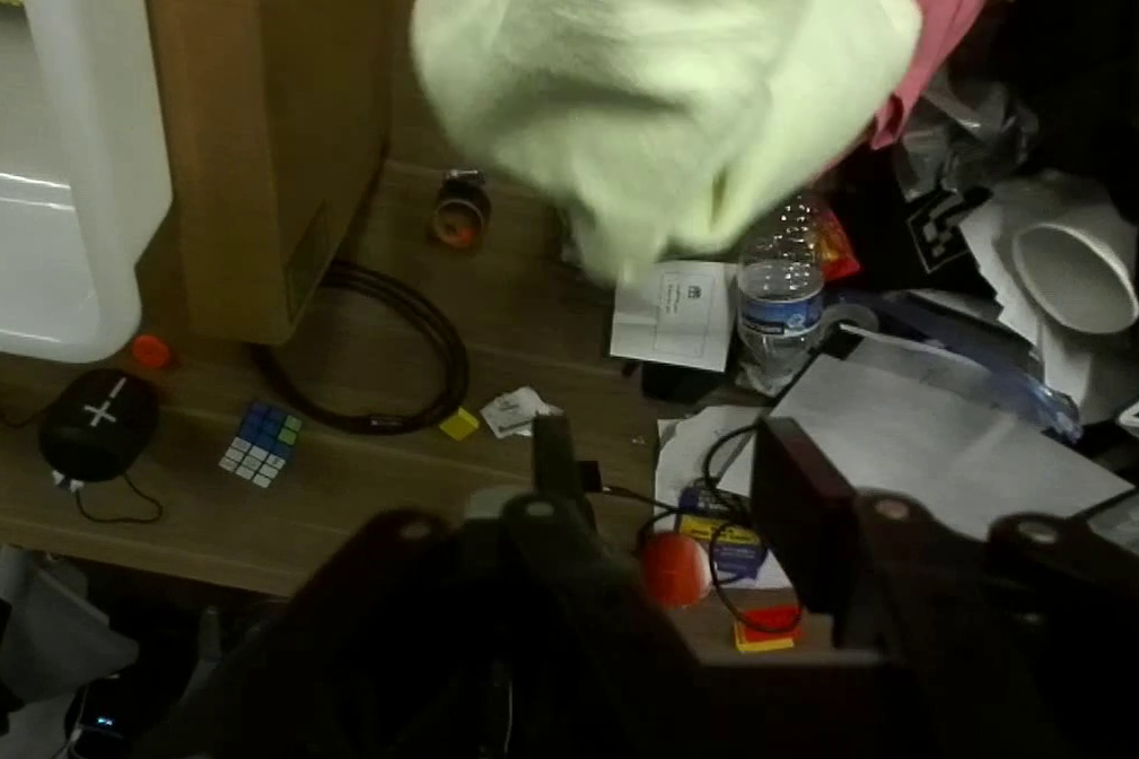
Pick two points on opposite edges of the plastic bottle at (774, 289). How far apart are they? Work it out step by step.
True size ≈ 6.3 cm
Edge pixels: (738, 288), (821, 292)
Size in pixels = √((821 - 738)² + (292 - 288)²) = 83 px
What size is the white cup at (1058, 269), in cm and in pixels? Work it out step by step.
True size ≈ 7.7 cm
Edge pixels: (1017, 272), (1132, 265)
Size in pixels = √((1132 - 1017)² + (272 - 265)²) = 115 px
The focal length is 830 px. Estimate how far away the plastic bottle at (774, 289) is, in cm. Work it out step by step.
Depth = focal length × true size / size in pixels = 830 × 6.3 / 83 = 63.0 cm
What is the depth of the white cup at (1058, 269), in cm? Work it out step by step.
Depth = focal length × true size / size in pixels = 830 × 7.7 / 115 = 55.6 cm
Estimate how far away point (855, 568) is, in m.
0.117
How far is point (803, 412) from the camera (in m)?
0.755
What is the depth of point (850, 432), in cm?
75.9
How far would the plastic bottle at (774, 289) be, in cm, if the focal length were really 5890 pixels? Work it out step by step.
Depth = focal length × true size / size in pixels = 5890 × 6.3 / 83 = 447.1 cm
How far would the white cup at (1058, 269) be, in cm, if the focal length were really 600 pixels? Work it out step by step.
Depth = focal length × true size / size in pixels = 600 × 7.7 / 115 = 40.2 cm
